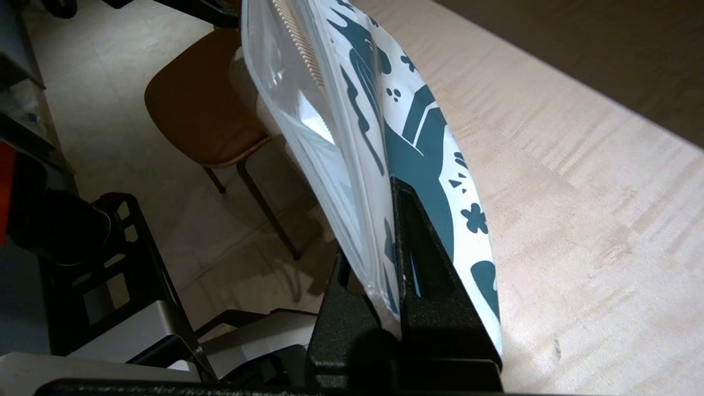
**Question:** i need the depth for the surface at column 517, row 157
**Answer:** about 0.260 meters

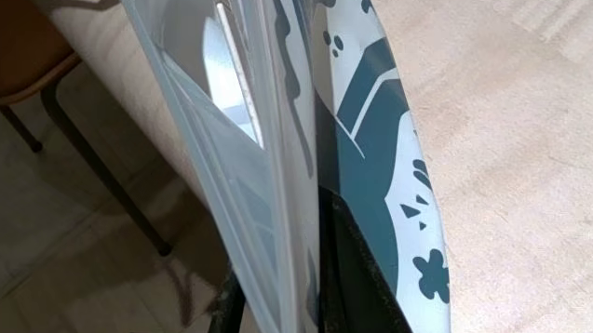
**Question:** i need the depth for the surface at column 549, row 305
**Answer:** about 0.190 meters

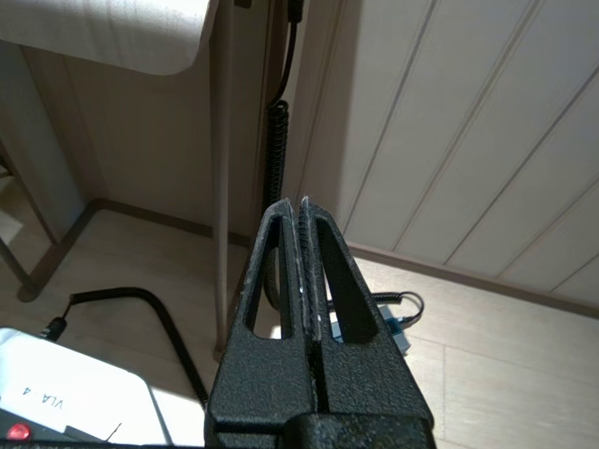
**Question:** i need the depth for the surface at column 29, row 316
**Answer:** about 0.916 meters

